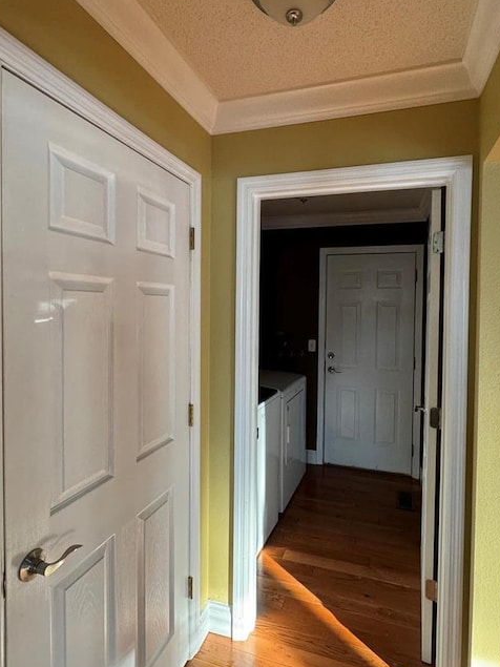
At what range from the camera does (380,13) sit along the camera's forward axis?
1.04m

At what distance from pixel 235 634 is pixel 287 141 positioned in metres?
2.18

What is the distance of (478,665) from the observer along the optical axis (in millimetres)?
1312

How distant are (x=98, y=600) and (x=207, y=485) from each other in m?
0.68

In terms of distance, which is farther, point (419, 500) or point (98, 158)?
point (419, 500)

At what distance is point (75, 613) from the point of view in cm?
107

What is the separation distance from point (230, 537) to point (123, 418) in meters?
0.92

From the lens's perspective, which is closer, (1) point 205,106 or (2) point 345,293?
(1) point 205,106

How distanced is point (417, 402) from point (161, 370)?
2589mm

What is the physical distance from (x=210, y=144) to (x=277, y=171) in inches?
13.9

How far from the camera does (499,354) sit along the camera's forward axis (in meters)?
1.22

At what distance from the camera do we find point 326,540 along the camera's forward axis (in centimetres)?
248

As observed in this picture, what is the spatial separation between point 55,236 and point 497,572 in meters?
1.72

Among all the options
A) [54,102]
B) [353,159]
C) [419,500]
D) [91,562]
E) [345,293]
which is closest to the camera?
[54,102]

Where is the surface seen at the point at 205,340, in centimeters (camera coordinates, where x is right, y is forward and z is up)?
(-19, 171, -3)

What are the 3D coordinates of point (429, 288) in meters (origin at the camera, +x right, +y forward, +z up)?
(0.78, 1.58, 0.20)

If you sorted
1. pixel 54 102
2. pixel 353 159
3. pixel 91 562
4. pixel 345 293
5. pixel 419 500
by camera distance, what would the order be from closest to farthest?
pixel 54 102 → pixel 91 562 → pixel 353 159 → pixel 419 500 → pixel 345 293

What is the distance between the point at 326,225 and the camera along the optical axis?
351cm

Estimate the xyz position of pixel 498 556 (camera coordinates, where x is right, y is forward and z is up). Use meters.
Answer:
(0.85, 1.26, -0.76)

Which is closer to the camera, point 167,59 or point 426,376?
point 167,59

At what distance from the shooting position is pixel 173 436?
1.51 metres

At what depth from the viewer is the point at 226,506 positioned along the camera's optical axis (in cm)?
177

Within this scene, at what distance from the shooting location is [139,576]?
134 cm
